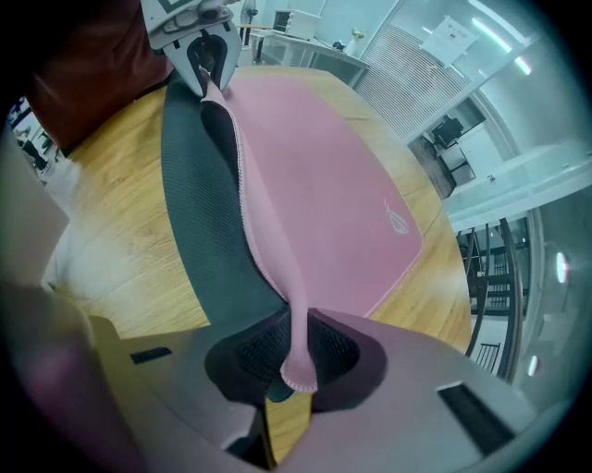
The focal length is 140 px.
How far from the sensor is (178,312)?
93 millimetres

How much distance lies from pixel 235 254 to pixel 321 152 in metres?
0.151

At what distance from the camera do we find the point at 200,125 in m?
0.126

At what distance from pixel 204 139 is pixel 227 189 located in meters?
0.078

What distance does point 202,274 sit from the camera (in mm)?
107

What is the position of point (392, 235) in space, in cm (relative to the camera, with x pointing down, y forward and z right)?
(-0.6, 17.5, 13.4)

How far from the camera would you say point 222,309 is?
0.105 meters

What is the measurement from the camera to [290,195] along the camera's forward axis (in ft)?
0.452

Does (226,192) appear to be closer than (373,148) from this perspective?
Yes

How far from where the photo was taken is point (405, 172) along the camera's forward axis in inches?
9.10

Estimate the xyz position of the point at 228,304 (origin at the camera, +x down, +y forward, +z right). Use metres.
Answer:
(0.056, 0.107, -0.059)

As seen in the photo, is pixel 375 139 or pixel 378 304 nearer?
pixel 378 304

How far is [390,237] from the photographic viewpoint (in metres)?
0.173

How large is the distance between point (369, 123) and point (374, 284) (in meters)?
0.332

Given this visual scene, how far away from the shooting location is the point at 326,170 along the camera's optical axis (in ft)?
0.496

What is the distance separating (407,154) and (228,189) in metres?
0.390

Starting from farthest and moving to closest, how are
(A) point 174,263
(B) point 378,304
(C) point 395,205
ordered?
(C) point 395,205 → (B) point 378,304 → (A) point 174,263

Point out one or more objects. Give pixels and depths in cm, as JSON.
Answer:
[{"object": "mat", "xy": [314, 175], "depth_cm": 14.7}]
